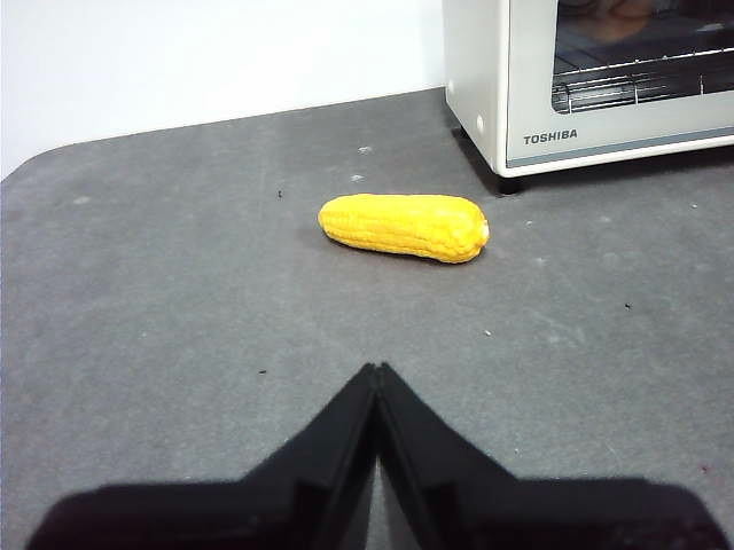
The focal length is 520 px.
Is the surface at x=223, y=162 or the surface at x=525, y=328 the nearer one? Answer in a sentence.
The nearer one is the surface at x=525, y=328.
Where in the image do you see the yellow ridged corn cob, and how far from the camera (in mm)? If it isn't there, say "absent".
x=404, y=225, 356 mm
